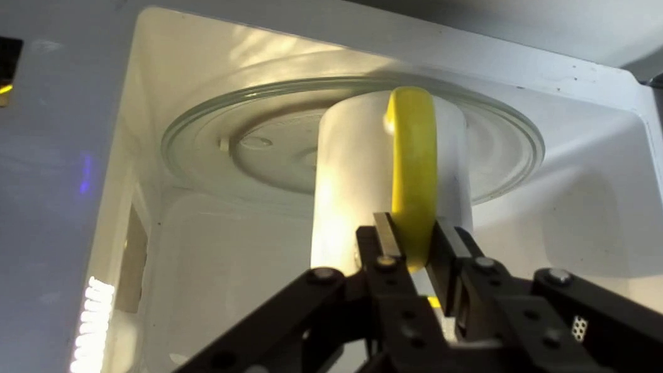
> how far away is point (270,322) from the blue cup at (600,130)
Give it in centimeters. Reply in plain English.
I can't find the blue cup in this picture.
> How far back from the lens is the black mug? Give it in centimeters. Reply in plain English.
No black mug in view, so I can't say.
> Locate the white cylindrical mug with one point.
(356,178)
